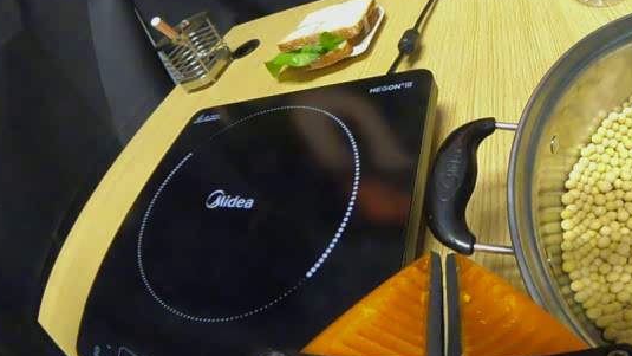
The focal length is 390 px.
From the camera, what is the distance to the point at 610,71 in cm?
15.9

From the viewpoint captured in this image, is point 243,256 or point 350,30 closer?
point 243,256

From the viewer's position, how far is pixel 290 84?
432 millimetres

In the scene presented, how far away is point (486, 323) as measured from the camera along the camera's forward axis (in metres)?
0.099

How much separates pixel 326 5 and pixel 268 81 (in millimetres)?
227

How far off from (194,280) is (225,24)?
74.3 centimetres

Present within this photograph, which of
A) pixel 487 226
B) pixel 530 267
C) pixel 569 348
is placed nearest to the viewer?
pixel 569 348

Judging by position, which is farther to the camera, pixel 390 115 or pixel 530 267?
pixel 390 115

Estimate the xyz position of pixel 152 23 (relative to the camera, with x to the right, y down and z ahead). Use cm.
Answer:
(-23.4, -20.7, 43.4)

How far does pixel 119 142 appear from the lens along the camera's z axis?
821 millimetres

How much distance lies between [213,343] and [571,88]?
25.4 centimetres

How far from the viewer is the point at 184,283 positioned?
0.234 m

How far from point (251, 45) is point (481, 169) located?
46.8cm

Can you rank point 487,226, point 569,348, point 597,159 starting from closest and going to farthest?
point 569,348 < point 597,159 < point 487,226

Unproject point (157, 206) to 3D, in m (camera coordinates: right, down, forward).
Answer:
(-0.138, 0.034, 0.306)

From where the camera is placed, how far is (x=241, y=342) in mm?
187

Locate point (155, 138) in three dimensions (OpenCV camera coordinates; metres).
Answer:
(-0.243, -0.049, 0.528)

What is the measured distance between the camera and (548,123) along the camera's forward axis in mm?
153

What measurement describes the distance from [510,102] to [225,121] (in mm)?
251

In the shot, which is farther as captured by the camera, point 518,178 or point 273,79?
point 273,79

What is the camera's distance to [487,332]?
9.4cm

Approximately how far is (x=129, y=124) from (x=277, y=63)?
0.585 m

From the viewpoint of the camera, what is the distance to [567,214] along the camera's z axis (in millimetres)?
166
